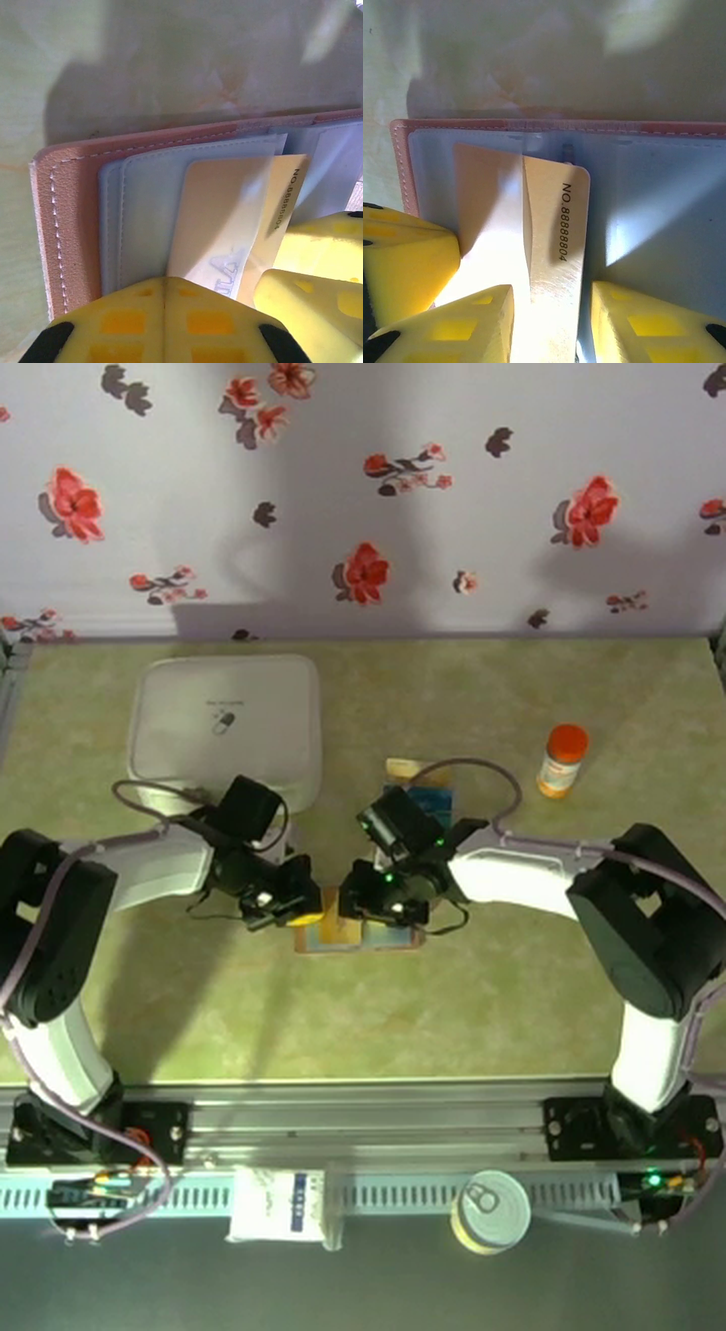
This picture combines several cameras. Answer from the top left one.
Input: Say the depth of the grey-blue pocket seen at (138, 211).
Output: 7.7 centimetres
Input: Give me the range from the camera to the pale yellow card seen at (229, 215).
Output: 10.1 centimetres
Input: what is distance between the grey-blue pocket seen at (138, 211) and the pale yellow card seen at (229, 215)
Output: 3.6 centimetres
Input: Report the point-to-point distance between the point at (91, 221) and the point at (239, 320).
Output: 4.1 centimetres
